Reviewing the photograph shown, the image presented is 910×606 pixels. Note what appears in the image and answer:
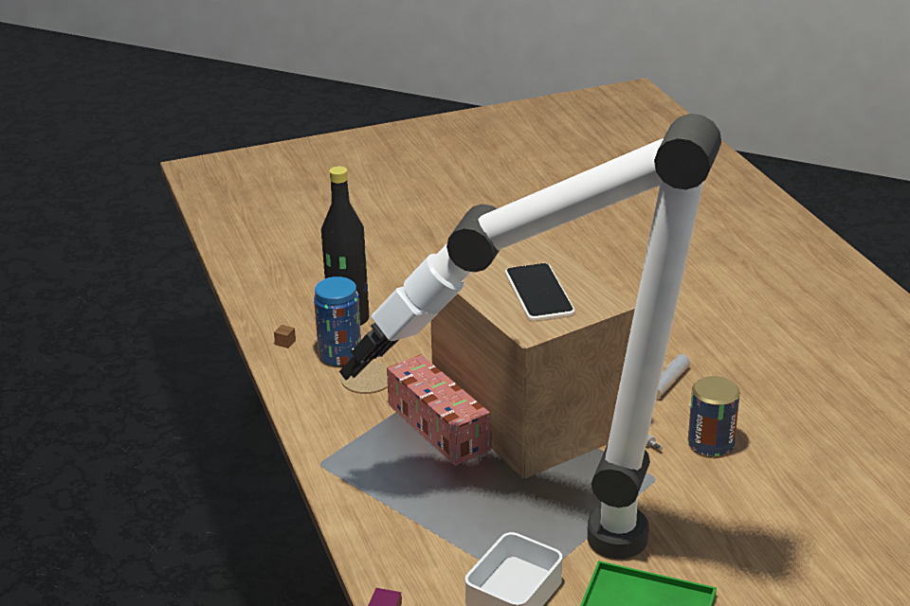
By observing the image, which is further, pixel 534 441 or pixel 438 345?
pixel 438 345

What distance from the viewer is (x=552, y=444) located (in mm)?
2233

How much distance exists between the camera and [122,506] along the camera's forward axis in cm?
329.5

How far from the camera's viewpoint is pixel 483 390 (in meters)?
2.262

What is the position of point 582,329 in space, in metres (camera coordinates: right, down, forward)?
(0.190, 0.039, 2.151)

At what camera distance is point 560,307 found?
7.166 feet

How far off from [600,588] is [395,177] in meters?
1.315

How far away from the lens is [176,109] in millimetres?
5128

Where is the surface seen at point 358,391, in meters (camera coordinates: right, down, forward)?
(-0.163, 0.150, 2.434)

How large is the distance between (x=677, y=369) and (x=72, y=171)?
2865 millimetres

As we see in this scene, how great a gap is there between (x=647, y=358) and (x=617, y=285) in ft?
2.701

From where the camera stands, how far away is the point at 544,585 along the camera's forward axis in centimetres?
198.5

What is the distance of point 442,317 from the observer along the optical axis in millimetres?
2314

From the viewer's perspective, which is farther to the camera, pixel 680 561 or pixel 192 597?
pixel 192 597

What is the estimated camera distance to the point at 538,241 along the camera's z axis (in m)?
2.370

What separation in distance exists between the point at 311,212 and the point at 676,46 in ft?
6.804

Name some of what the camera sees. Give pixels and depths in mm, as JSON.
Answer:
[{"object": "box", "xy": [439, 409], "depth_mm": 2264}, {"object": "bottle", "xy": [345, 240], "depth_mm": 2510}]
